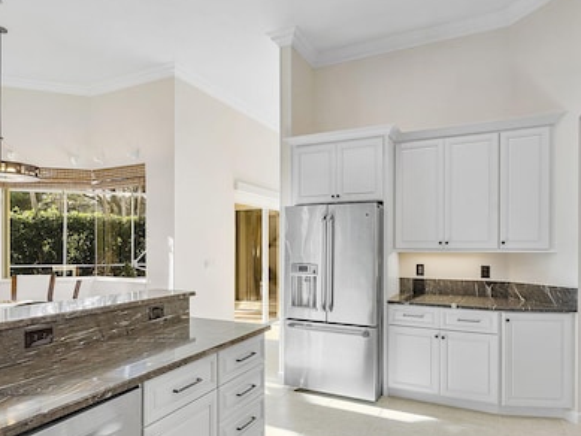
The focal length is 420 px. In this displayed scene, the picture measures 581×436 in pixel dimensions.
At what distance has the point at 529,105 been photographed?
3741mm

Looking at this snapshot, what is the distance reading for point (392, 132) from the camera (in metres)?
3.78

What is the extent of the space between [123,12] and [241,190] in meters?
2.84

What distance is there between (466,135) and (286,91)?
1.78 m

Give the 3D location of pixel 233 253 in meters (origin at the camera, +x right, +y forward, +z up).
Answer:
(-0.82, 6.08, -0.53)

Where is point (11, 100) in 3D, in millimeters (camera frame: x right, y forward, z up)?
(-3546, 5476, 1471)

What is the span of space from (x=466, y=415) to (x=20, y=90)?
20.5ft

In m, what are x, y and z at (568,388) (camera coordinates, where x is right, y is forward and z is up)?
(2.16, 3.15, -1.34)

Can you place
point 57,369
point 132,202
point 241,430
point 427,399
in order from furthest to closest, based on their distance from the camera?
1. point 132,202
2. point 427,399
3. point 241,430
4. point 57,369

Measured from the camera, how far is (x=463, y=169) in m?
3.66

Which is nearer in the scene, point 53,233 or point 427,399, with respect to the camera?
point 427,399

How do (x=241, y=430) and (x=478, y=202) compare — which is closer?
(x=241, y=430)

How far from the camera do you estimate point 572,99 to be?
11.0 feet

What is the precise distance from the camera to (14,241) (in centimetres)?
557

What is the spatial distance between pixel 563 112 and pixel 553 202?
0.71 meters

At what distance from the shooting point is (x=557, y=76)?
352cm

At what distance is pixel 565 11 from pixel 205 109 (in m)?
3.99

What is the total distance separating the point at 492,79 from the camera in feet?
13.2

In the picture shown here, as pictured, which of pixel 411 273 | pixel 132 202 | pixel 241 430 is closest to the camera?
pixel 241 430

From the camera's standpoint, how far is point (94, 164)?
5.69 m

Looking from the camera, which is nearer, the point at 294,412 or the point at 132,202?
the point at 294,412

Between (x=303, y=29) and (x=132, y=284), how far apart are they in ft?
11.8

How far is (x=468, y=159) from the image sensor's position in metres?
3.64
